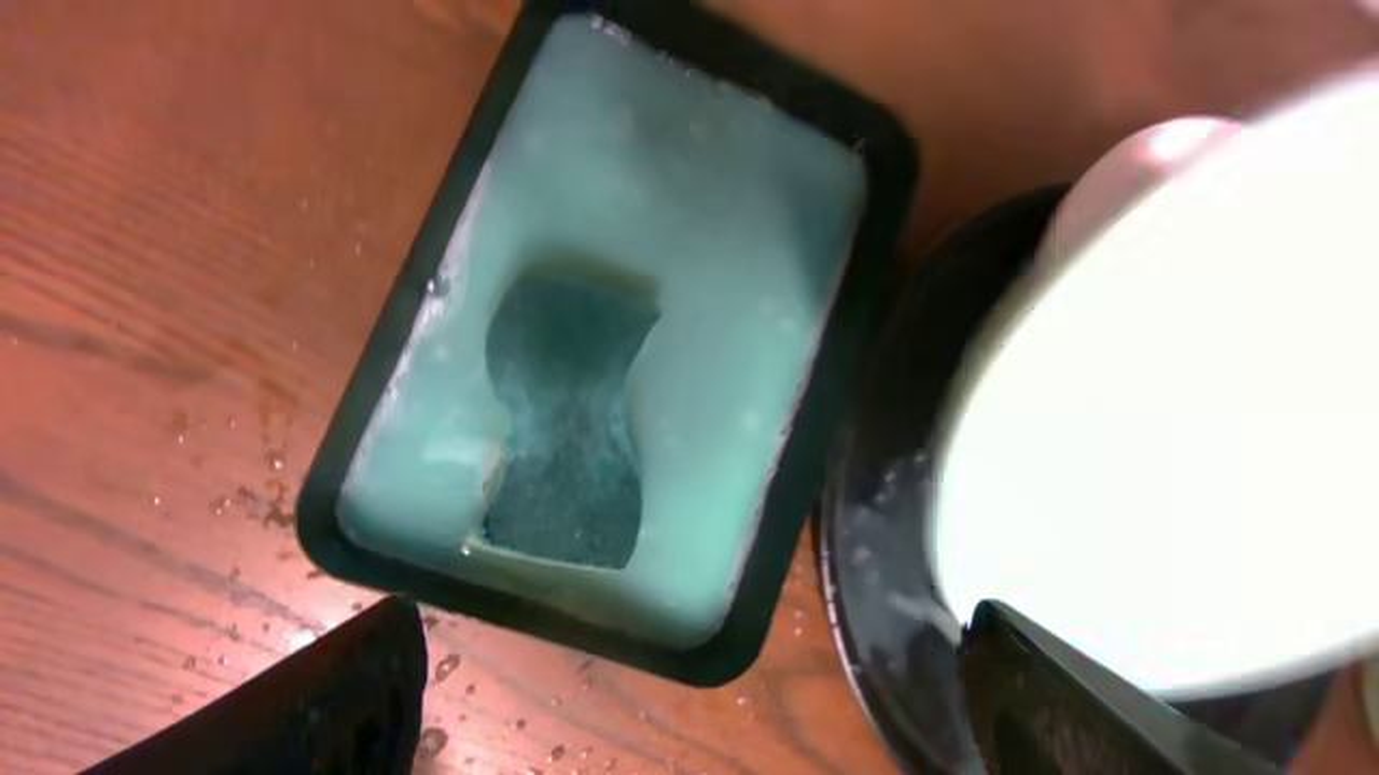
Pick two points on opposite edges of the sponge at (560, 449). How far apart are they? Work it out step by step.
Real span ~ 12.0 cm
Opposite edges: (551, 558), (576, 279)
Span in the image = sqrt((576 - 551)**2 + (558 - 279)**2) = 280 px
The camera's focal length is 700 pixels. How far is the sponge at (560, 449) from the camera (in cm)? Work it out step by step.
Depth = focal length * real span / span in the image = 700 * 12.0 / 280 = 30.0 cm
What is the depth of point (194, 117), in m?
0.275
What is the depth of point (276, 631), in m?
0.272
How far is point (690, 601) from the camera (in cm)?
31.6
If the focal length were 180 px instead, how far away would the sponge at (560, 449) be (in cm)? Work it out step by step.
Depth = focal length * real span / span in the image = 180 * 12.0 / 280 = 7.7 cm
